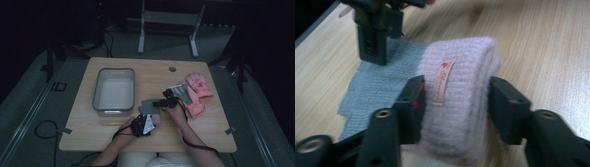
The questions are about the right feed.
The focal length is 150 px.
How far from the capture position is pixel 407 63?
152 millimetres

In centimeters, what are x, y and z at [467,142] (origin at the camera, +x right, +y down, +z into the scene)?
(1.2, 3.0, 7.6)

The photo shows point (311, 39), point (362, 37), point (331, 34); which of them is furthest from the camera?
point (311, 39)

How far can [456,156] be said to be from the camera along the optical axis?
7.8 centimetres

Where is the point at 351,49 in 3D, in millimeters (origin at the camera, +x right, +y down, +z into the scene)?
(-152, -56, 249)

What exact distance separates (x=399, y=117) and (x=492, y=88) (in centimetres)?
5.4

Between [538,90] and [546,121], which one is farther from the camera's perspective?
[538,90]

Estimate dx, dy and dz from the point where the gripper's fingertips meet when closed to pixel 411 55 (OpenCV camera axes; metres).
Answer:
(-0.043, -0.037, 0.044)

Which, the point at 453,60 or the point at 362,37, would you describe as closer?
the point at 453,60

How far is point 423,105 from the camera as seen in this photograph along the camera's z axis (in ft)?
0.284

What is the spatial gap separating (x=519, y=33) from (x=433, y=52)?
3.25 inches

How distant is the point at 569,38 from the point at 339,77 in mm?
267

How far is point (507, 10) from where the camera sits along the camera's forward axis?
0.514 ft

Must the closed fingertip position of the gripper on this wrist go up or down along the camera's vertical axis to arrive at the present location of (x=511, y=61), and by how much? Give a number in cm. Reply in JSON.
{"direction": "up", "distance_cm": 2.6}

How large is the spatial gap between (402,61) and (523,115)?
123 mm

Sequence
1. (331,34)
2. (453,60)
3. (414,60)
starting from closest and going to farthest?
(453,60) < (414,60) < (331,34)

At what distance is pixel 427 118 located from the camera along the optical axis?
0.288ft

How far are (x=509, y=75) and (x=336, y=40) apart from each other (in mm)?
325

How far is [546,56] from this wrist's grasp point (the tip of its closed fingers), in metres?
0.076

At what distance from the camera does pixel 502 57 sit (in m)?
0.129

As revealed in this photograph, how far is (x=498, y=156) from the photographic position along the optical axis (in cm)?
9.3

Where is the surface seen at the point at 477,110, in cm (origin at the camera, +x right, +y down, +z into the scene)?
(1.9, 1.5, 8.3)

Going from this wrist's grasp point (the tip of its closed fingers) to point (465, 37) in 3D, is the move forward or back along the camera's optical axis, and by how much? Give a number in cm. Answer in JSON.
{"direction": "forward", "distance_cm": 4.5}

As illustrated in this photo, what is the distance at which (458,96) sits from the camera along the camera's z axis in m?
0.084

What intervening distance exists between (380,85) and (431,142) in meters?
0.087

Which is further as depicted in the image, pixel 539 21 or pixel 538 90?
pixel 539 21

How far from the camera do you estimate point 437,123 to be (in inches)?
3.30
